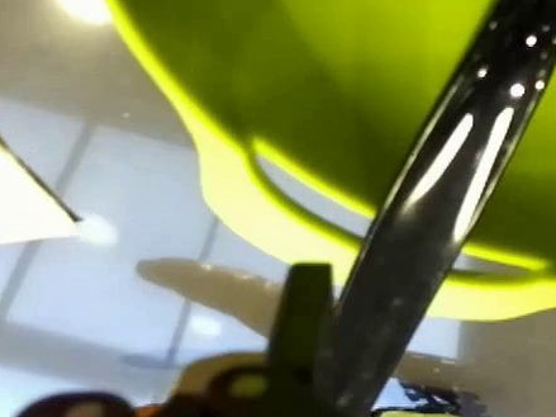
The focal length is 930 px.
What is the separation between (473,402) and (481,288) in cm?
25.5

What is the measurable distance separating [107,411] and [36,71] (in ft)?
0.790

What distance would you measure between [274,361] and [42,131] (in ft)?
0.830

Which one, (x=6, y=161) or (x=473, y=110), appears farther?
(x=6, y=161)

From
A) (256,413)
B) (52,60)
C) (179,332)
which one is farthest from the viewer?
(179,332)

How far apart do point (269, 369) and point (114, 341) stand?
1.216 feet

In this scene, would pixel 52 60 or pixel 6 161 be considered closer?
pixel 52 60

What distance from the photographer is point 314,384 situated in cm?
12.8

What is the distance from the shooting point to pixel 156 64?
0.594ft

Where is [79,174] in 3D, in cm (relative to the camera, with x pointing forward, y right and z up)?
(37.5, -7.5, 1.3)

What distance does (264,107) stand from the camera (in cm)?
20.6

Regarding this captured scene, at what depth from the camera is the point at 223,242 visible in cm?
39.0

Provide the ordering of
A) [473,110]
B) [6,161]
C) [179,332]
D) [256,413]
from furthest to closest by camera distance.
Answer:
[179,332]
[6,161]
[473,110]
[256,413]

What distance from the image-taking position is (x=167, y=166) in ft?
1.174

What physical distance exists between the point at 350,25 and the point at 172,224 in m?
0.181

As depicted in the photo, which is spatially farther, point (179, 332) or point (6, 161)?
point (179, 332)

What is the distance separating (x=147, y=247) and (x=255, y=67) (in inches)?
8.20

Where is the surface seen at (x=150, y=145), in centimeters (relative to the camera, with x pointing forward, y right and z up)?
(35.1, -4.6, 2.3)

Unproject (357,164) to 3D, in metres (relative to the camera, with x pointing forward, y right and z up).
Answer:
(0.213, 0.019, 0.010)

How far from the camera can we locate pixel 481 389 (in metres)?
0.440

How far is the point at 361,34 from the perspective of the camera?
0.225m

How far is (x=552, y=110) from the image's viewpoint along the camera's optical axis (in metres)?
0.227

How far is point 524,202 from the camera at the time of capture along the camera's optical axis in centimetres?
21.8
